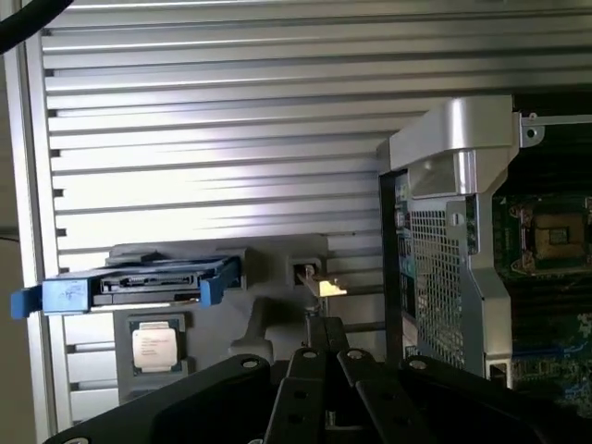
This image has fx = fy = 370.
sensor-to-surface at [215, 187] distance:
15 inches
nearer to lens (the surface at [410, 198] / the surface at [310, 149]):
The surface at [410, 198]
estimated depth of the surface at [317, 251]:
15 inches
line length the surface at [151, 211] to the surface at [410, 198]:
10 inches
depth of the surface at [539, 328]:
15 inches
